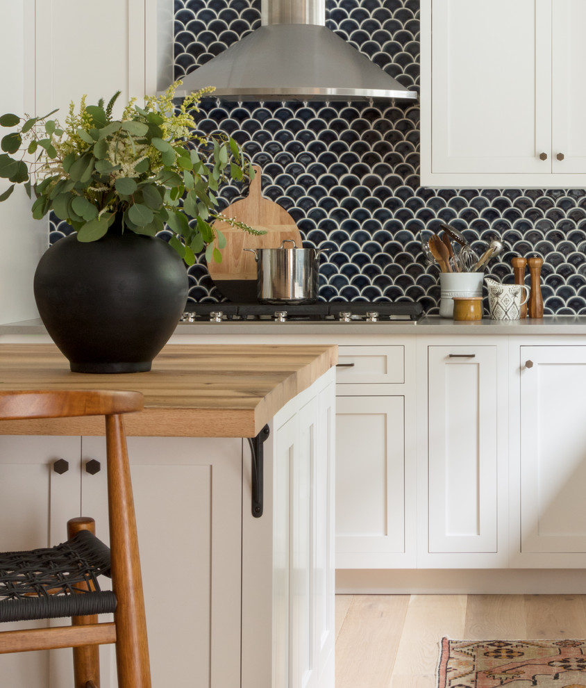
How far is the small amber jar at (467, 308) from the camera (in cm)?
332.0
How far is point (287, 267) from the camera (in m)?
3.311
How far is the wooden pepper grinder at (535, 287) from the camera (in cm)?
349.8
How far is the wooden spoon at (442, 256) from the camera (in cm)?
354.9
